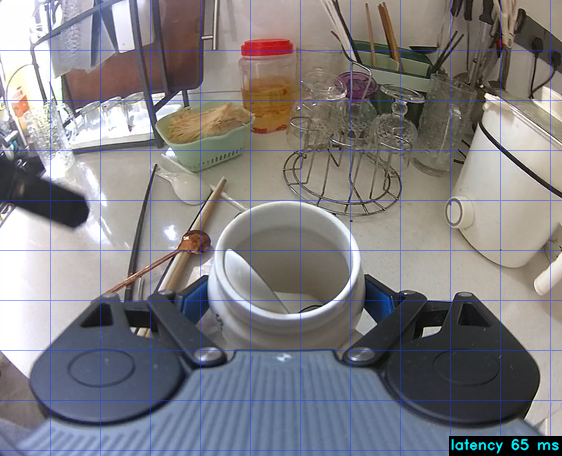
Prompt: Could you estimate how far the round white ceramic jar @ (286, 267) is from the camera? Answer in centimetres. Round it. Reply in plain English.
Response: Relative to the camera, the round white ceramic jar @ (286, 267) sits at a depth of 14 cm.

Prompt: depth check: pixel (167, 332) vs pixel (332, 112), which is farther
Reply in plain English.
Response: Comparing how far pixel (167, 332) and pixel (332, 112) are from the camera, the farther is pixel (332, 112).

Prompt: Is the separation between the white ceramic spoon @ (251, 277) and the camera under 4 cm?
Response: no

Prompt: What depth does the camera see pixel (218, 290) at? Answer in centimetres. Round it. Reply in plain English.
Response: The range from the camera to pixel (218, 290) is 10 cm.

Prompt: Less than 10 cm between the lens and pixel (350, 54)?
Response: no

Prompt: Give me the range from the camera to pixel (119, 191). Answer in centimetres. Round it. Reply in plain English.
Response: Pixel (119, 191) sits 34 cm from the camera.

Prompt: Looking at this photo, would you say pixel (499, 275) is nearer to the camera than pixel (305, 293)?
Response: no

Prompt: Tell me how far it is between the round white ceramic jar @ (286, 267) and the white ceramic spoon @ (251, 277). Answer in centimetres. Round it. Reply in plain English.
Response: A straight line from the round white ceramic jar @ (286, 267) to the white ceramic spoon @ (251, 277) would be 5 cm long.

